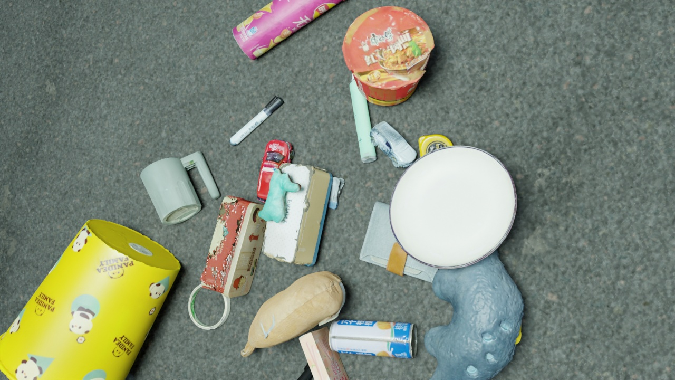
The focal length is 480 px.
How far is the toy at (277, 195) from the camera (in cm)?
80.1
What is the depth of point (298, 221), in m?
0.80
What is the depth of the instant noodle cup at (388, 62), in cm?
78.1
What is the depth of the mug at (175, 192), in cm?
92.7
